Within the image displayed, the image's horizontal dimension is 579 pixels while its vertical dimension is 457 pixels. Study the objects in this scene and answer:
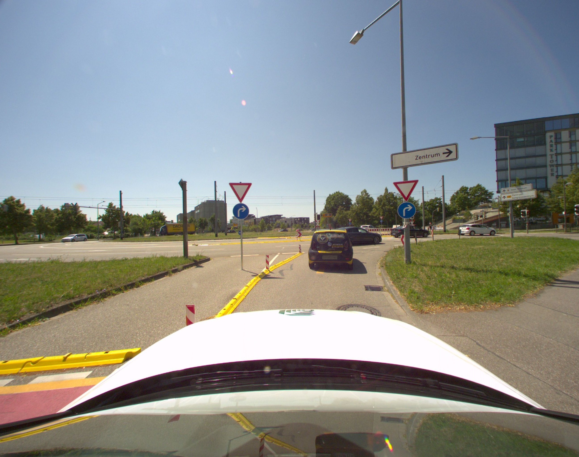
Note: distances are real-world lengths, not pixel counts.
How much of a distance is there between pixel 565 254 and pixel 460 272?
7098 mm

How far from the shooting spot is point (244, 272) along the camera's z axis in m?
7.68

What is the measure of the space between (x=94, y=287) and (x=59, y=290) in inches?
26.8

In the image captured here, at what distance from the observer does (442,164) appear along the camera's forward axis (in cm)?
758

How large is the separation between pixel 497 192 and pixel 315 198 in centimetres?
2746

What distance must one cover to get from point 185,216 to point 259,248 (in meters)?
6.56

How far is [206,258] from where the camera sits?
10.3 meters

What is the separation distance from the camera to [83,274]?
6.72 meters

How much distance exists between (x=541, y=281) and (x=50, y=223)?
274 feet

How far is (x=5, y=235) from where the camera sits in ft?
208

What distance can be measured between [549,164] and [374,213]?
4632 centimetres

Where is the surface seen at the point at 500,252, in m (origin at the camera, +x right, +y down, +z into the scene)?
(9.44, 1.16, 9.87)

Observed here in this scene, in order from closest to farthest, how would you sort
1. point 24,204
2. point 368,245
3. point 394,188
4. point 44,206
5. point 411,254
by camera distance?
point 394,188 → point 411,254 → point 368,245 → point 24,204 → point 44,206

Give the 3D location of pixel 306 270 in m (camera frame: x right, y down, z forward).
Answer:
(0.47, 1.53, 7.81)

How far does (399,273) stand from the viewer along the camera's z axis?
20.6 ft

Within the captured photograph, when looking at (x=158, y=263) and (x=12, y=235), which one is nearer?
(x=158, y=263)

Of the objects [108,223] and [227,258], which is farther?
[108,223]

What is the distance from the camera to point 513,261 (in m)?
7.79

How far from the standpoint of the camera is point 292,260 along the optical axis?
402 inches

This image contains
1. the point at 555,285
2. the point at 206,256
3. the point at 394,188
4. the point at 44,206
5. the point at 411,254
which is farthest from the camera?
the point at 44,206

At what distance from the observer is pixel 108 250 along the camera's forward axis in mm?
17784

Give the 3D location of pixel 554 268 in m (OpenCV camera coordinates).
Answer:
(8.53, 1.34, 7.09)

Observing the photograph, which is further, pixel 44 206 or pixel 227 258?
pixel 44 206
